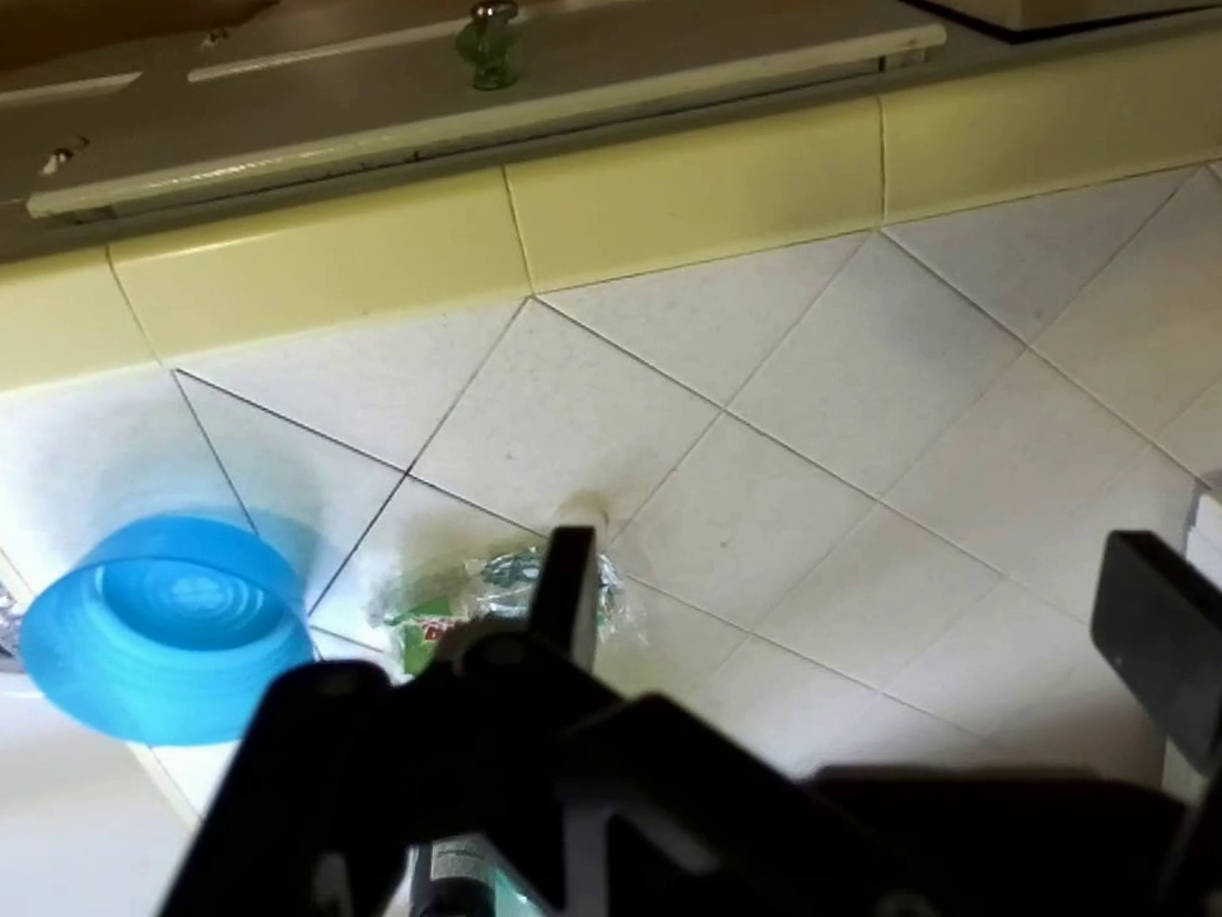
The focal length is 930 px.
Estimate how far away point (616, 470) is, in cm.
43.9
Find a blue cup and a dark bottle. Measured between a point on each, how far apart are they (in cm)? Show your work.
Blue cup: at (164, 632), depth ≈ 45.7 cm
Dark bottle: at (452, 880), depth ≈ 48.9 cm
Offset across the image ≈ 19.0 cm
Depth offset = 48.9 - 45.7 = 3.2 cm
Distance = √(offset across the image² + depth offset²) = √(19.0² + 3.2²) = 19.3 cm
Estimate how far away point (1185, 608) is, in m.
0.132
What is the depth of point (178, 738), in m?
0.448
